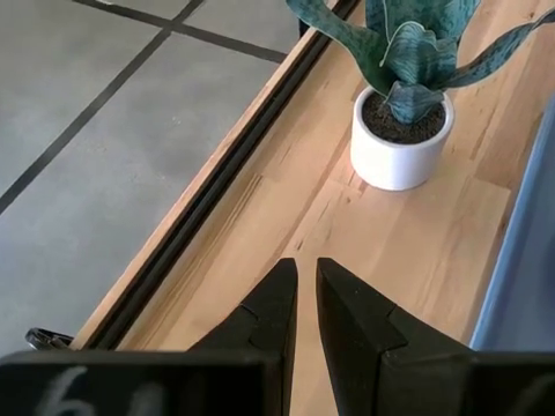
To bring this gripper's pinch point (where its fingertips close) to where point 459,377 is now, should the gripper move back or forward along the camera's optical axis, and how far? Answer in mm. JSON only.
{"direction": "back", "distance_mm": 70}

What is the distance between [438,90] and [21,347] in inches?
59.05

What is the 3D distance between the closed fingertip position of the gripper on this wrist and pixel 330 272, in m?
0.016

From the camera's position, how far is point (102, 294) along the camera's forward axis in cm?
131.3

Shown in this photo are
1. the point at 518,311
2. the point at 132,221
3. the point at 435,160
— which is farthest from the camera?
the point at 132,221

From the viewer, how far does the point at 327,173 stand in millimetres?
429

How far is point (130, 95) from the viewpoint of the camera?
1788 millimetres

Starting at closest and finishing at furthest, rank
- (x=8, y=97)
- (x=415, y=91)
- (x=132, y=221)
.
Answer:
1. (x=415, y=91)
2. (x=132, y=221)
3. (x=8, y=97)

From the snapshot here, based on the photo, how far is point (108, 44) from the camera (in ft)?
6.577

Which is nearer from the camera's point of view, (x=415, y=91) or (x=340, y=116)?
(x=415, y=91)

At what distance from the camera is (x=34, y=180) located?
5.269 ft

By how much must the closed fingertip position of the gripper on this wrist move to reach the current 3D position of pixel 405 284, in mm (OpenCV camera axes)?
(113, 54, 249)

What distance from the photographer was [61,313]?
1296 millimetres

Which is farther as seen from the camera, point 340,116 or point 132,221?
point 132,221

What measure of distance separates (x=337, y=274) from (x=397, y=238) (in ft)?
1.011

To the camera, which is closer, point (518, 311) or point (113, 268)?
point (518, 311)

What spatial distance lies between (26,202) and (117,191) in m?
0.404

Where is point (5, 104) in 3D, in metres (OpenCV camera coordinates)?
(-1.376, -0.523, 1.870)

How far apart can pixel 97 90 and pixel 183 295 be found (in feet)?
5.859

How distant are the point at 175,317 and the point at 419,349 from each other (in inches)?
13.63

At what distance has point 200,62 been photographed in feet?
6.027

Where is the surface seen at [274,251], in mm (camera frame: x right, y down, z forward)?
(-3, 45, 391)

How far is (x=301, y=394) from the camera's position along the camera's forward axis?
12.69 inches

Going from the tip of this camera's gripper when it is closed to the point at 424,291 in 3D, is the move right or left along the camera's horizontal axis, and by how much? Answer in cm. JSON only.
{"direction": "right", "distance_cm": 13.0}

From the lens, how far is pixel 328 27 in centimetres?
28.0

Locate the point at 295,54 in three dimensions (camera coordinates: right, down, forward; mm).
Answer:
(24, -206, 505)

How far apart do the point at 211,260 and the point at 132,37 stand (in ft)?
6.610
